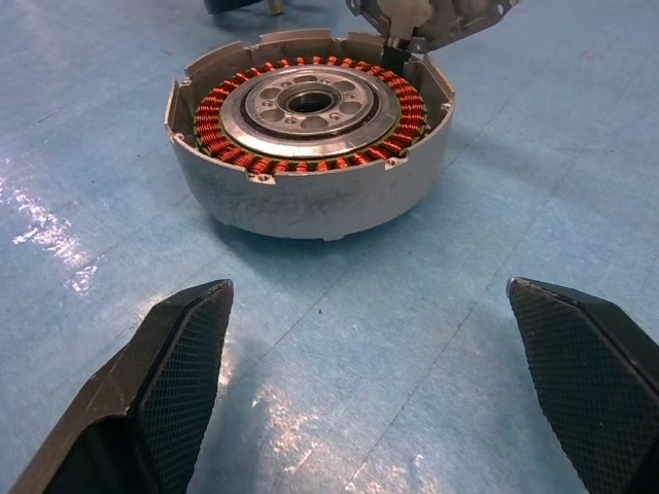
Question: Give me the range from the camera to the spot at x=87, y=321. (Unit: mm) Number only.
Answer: 125

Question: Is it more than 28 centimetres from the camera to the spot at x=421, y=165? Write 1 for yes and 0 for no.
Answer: 0

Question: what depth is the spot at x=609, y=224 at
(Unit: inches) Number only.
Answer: 5.5

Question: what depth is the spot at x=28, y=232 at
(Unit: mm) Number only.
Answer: 151

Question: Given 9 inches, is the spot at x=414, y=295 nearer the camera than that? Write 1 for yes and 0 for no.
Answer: 1

